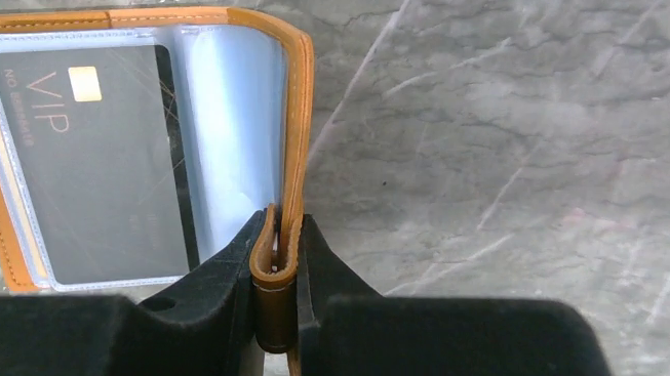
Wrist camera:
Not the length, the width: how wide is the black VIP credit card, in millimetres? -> 58
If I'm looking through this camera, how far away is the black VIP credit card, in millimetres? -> 149
